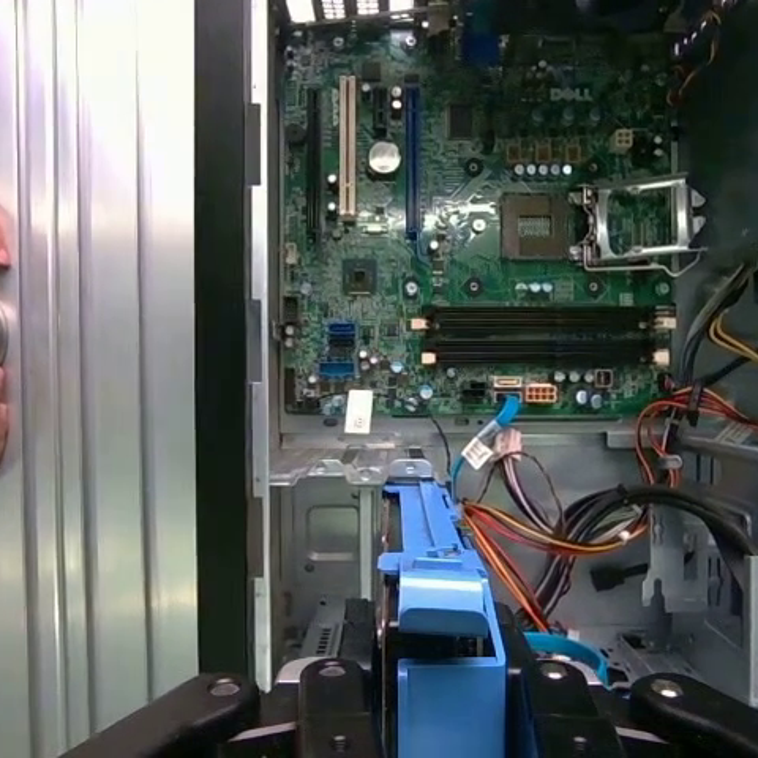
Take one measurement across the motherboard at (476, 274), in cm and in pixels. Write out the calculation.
True size ≈ 22.5 cm
Edges: (475, 412), (478, 52)
Size in pixels = √((478 - 475)² + (412 - 52)²) = 360 px
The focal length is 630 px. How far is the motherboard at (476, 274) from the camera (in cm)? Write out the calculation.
Depth = focal length × true size / size in pixels = 630 × 22.5 / 360 = 39.4 cm
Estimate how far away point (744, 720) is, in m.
0.097
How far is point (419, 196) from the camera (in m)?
0.386
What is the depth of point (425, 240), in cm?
39.0
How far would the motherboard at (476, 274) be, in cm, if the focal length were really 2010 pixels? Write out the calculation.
Depth = focal length × true size / size in pixels = 2010 × 22.5 / 360 = 125.6 cm
